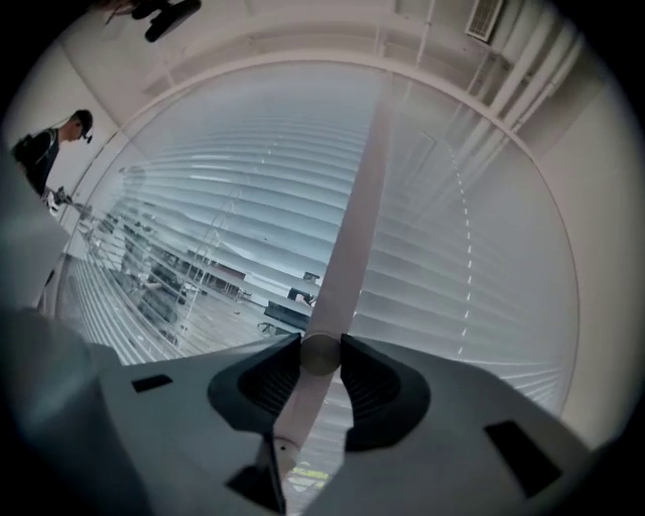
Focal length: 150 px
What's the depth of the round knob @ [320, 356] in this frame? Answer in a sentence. The round knob @ [320, 356] appears at a camera distance of 93 mm.
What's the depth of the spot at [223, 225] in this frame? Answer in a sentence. The spot at [223, 225] appears at a camera distance of 166 mm.
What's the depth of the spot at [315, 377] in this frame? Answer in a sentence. The spot at [315, 377] appears at a camera distance of 92 mm.
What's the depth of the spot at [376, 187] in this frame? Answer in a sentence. The spot at [376, 187] appears at a camera distance of 122 mm.
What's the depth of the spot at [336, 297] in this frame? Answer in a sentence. The spot at [336, 297] appears at a camera distance of 104 mm.
